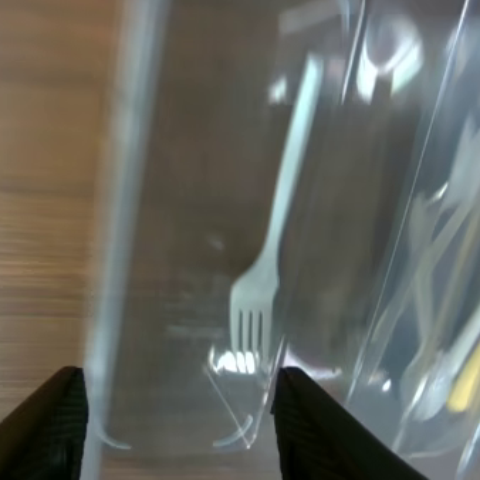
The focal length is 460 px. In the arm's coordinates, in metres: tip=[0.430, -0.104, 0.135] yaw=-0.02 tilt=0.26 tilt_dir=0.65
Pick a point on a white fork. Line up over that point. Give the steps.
White fork: pixel (256, 287)
Going straight down, the gripper lands at: (124, 209)
Offset right in the image ≈ 0.073 m
Offset up in the image ≈ -0.049 m
Image right, in the arm's axes = (cos(yaw), sin(yaw)) = (cos(-0.02), sin(-0.02)) = (1.000, -0.020)
Image up, in the arm's axes = (-sin(yaw), cos(yaw)) = (0.020, 1.000)
Move = offset right × image right + offset up × image up = 0.073 × (1.000, -0.020) + (-0.049) × (0.020, 1.000) = (0.072, -0.050) m
Goal = tip + move = (0.430, -0.104) + (0.072, -0.050) = (0.502, -0.154) m
Distance to move = √(0.072² + (-0.050)²) = 0.088 m
Lined up before moving (within 0.02 m)? 0.088 ≥ 0.02, so no
